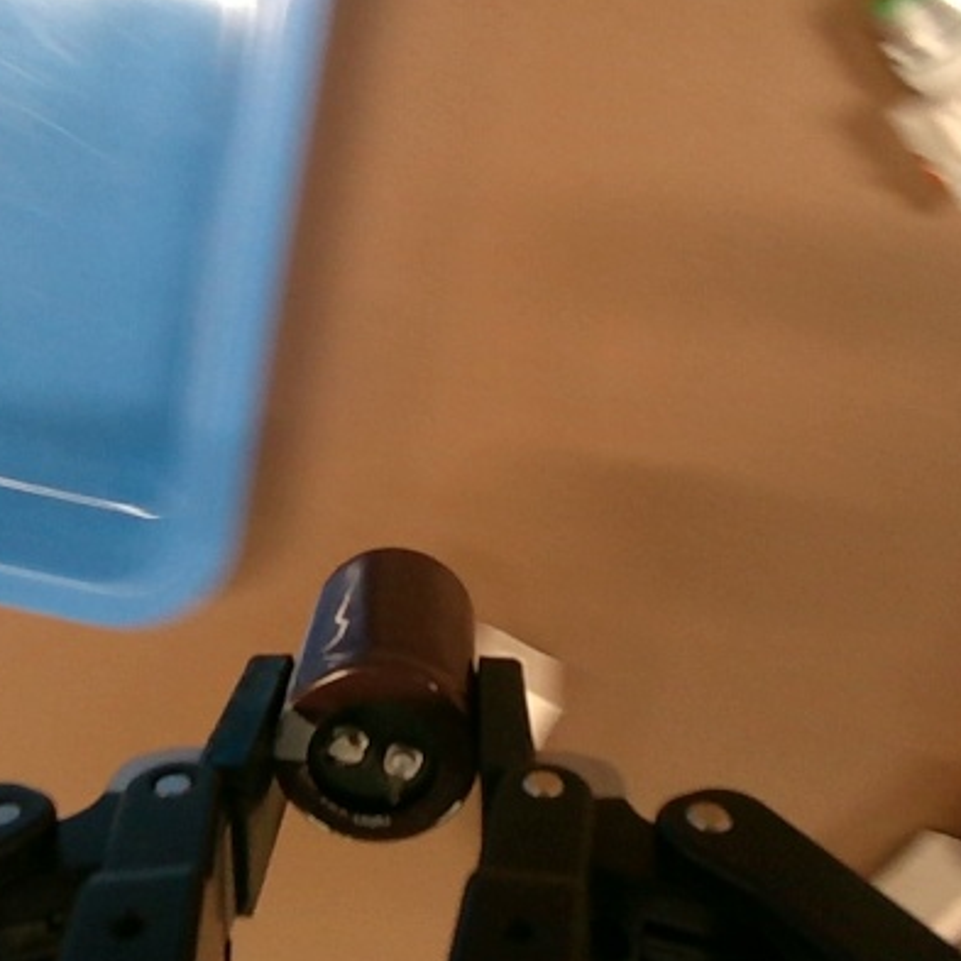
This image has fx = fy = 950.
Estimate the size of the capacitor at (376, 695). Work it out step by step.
True size ≈ 4.7 cm
Edge pixels: (376, 551), (376, 837)
Size in the image = 837 - 551 = 286 px
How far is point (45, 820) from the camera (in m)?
0.110
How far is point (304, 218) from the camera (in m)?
0.268
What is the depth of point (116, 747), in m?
0.323
